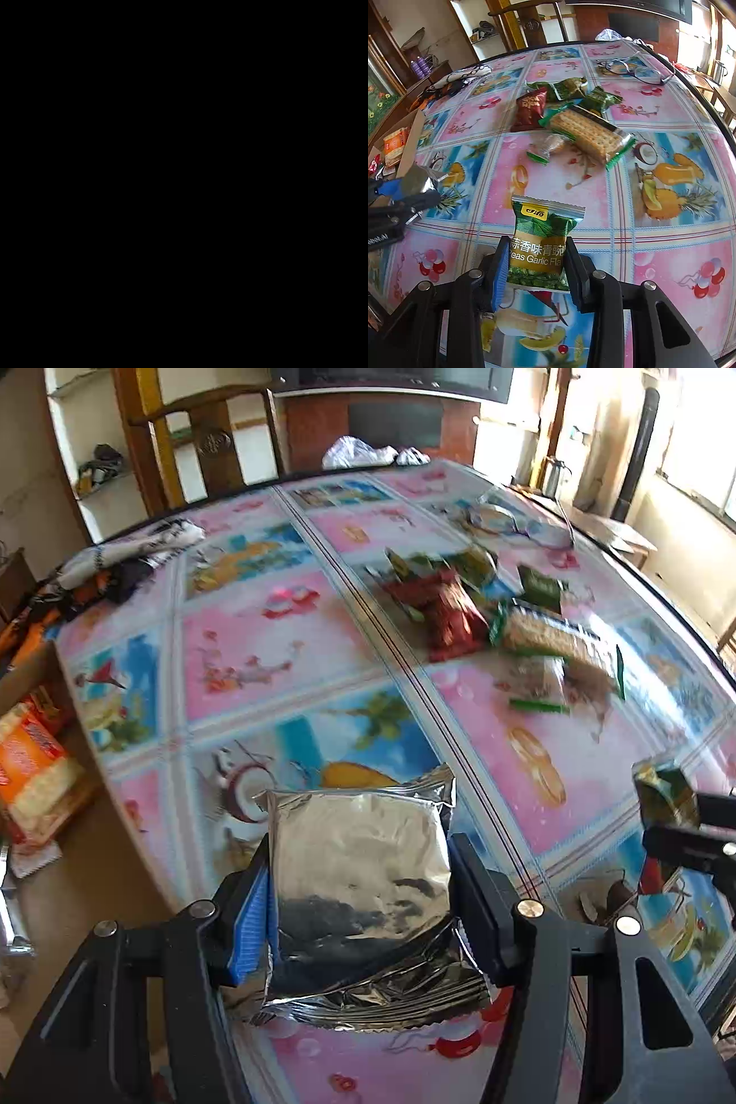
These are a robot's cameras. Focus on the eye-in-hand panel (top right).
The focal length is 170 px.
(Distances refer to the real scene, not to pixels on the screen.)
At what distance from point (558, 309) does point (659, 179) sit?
0.161 metres

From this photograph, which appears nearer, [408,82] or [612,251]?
[612,251]

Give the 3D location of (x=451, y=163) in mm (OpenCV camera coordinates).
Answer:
(-149, -33, 227)

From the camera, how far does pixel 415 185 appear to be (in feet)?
0.456

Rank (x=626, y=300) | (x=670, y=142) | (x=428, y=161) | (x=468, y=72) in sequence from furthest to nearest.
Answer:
(x=468, y=72) > (x=428, y=161) > (x=670, y=142) > (x=626, y=300)

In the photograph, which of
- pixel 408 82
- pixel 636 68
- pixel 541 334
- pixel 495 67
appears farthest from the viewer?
pixel 408 82

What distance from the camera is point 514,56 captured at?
47.2 cm

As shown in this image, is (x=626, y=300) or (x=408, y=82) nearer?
(x=626, y=300)

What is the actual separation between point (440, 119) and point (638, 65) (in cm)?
47.0

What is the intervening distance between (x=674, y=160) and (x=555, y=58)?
1.319ft

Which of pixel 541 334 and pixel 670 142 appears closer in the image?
pixel 541 334

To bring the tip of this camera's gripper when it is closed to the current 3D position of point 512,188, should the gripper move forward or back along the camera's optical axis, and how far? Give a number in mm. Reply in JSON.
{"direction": "forward", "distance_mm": 59}

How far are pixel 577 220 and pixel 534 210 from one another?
0.099ft

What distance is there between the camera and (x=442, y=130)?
0.288 meters

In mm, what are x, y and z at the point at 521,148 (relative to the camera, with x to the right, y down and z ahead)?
(-37, -44, 213)

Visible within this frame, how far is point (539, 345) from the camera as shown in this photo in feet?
0.323

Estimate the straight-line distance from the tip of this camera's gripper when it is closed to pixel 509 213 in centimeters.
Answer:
5.6

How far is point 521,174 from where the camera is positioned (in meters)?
0.193

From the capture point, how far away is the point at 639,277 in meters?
0.118

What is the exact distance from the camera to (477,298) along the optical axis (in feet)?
0.197

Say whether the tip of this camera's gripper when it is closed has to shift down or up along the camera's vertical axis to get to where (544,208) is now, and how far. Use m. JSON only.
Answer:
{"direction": "up", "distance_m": 0.028}

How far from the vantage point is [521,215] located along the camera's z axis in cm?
11.7

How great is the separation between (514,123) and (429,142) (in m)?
0.199

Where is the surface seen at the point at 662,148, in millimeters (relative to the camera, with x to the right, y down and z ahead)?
(137, -45, 180)

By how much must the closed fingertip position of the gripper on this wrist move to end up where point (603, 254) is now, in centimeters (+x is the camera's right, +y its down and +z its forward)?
(5.7, 1.5, 0.9)

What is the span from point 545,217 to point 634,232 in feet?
0.279

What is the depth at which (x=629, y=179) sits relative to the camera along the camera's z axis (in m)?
0.168
